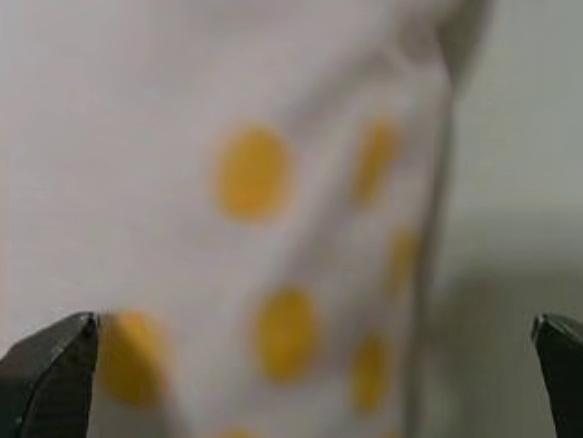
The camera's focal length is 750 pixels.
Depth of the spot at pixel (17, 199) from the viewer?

11.7 cm.

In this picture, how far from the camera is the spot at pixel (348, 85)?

Its depth is about 12.2 cm.

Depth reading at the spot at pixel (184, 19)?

The camera is 11.3 cm from the spot at pixel (184, 19).

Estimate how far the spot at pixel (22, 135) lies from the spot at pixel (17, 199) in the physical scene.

About 1.0 cm, straight-line.

